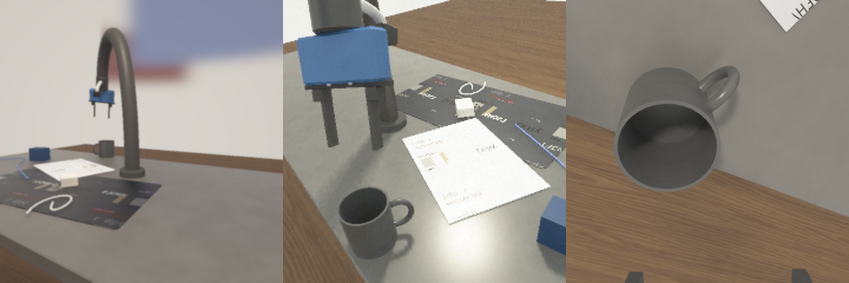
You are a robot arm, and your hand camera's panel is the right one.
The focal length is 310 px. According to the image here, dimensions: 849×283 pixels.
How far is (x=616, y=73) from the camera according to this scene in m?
0.291

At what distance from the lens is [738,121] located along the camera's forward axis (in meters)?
0.329

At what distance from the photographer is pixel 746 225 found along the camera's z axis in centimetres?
126.6

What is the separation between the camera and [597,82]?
0.293 metres

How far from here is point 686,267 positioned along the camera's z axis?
135.0cm

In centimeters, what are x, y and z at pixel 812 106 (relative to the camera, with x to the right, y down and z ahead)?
(11.1, -3.7, 33.0)

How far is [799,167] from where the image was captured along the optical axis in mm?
367

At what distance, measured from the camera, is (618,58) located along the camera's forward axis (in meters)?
0.285

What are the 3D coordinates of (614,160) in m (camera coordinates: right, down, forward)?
(-0.314, 0.064, 1.055)

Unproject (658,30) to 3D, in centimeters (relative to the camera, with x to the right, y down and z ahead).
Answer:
(-4.3, -9.8, 27.7)

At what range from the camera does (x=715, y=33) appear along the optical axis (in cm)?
28.3

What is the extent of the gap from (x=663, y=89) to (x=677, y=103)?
2.5 centimetres

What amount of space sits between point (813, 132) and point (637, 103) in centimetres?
20.6

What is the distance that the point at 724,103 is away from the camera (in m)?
0.317
